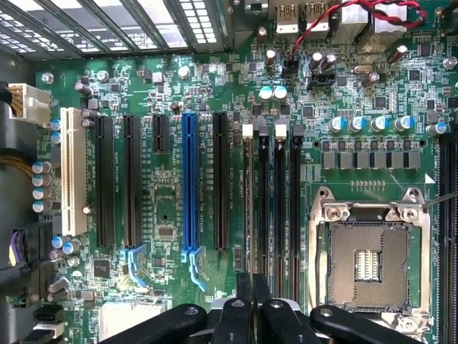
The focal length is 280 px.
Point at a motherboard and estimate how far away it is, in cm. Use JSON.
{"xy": [189, 171], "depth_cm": 18.7}
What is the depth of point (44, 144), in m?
0.203
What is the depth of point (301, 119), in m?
0.187
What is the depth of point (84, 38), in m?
0.171
